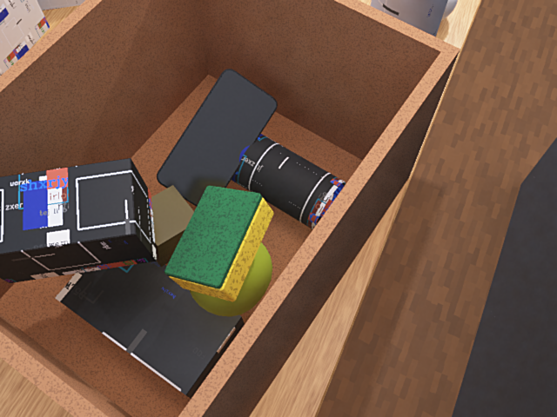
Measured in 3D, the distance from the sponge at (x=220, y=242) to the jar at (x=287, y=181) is 158 millimeters.
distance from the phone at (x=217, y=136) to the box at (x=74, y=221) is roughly 214 millimeters
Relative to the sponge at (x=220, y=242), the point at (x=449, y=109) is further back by 1137 millimeters.
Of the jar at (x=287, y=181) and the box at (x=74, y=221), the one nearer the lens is the box.
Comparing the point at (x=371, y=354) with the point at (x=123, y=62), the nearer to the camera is the point at (x=123, y=62).
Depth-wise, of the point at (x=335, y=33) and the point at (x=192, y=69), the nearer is the point at (x=335, y=33).
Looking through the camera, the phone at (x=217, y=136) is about 623 millimeters away.
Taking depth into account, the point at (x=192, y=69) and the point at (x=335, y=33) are 228 millimeters apart.
